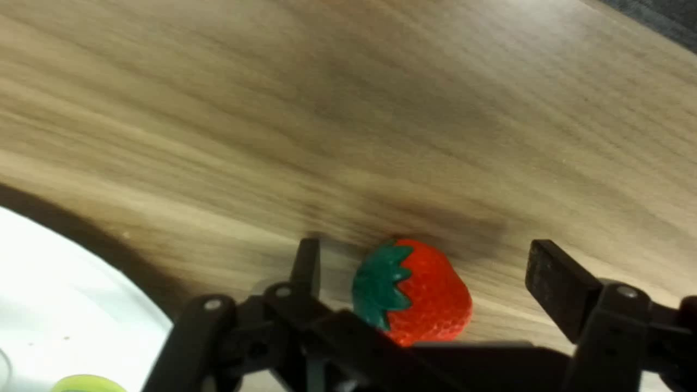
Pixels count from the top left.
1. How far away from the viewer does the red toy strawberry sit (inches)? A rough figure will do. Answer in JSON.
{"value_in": 5}
